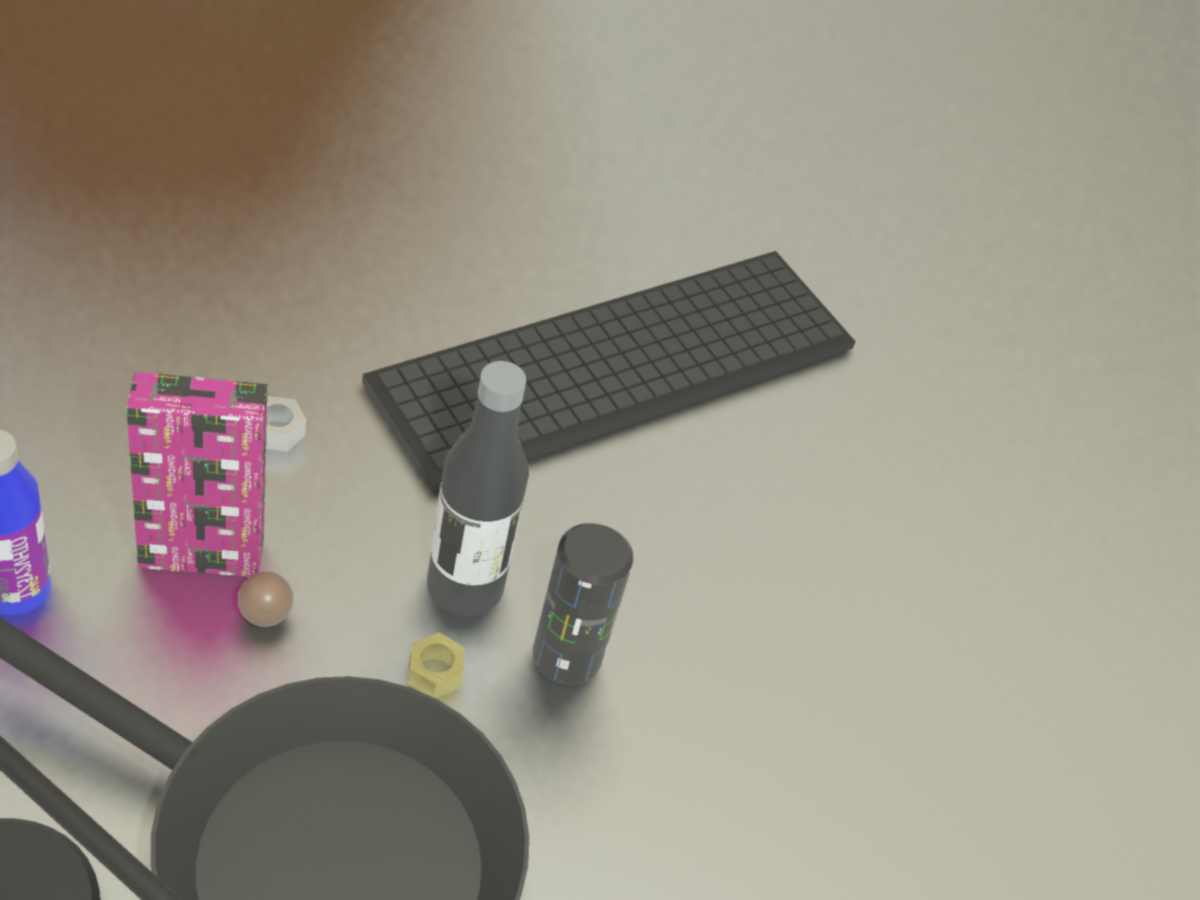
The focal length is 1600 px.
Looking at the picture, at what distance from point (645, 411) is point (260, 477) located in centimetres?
37.5

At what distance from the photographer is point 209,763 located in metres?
1.062

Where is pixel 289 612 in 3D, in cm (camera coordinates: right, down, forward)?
(-22.6, 11.8, 116.4)

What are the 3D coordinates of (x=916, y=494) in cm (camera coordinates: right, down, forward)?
(27.1, 3.8, 137.1)

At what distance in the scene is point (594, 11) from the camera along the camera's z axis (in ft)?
5.786

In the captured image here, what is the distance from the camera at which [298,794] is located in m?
1.085

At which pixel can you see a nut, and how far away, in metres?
(438, 651), 1.171 metres

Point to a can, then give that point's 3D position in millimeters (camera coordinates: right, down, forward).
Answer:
(582, 602), at (-12, 105, 1103)

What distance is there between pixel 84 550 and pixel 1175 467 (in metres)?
0.940

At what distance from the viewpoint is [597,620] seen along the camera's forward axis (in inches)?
44.12

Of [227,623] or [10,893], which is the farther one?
[227,623]

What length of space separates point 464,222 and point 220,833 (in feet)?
2.146

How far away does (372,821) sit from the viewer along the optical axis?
1.081m

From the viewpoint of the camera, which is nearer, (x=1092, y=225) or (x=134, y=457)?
(x=134, y=457)

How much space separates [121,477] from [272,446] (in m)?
0.118

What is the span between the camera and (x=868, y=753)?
119.0 cm

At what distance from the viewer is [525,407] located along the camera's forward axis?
1.336 meters

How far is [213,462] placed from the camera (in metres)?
1.099

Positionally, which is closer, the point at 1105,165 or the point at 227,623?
the point at 227,623
